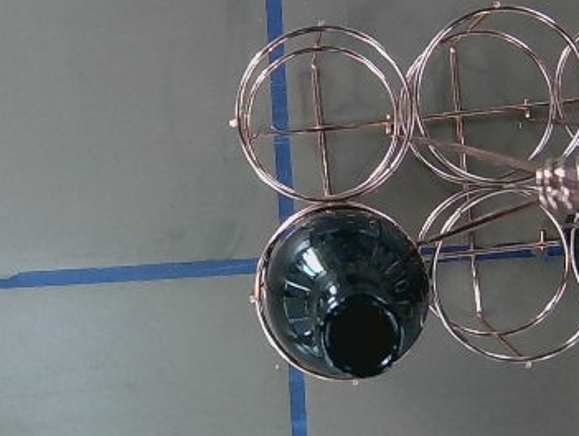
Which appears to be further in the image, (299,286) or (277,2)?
(277,2)

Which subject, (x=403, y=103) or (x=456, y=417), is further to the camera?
(x=456, y=417)

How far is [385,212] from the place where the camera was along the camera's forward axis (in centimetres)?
48.4

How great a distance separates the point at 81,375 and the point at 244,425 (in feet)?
0.36

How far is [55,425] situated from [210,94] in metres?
0.23

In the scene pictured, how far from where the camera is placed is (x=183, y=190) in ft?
1.60

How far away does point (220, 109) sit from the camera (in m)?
0.48

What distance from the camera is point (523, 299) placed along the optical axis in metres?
0.48

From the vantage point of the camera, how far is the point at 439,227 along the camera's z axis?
480 mm

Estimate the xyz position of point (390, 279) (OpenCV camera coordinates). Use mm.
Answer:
(41, 25, 309)

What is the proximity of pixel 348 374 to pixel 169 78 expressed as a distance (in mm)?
301

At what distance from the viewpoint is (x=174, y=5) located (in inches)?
18.96

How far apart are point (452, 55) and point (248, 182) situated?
152 mm

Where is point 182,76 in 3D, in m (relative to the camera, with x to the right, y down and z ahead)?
(-0.068, -0.090, 0.484)

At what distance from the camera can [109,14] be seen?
484 millimetres

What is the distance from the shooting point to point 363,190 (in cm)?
39.4

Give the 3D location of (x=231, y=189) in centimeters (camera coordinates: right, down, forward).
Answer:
(-3.7, -1.9, 48.7)

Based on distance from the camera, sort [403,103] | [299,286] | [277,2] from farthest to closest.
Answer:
[277,2], [403,103], [299,286]

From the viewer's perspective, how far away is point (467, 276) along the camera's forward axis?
482mm

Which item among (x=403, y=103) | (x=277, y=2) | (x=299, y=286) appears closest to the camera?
(x=299, y=286)

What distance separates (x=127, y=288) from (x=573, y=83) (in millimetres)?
310

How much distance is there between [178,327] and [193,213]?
7.4 cm

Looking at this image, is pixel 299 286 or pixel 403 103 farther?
pixel 403 103
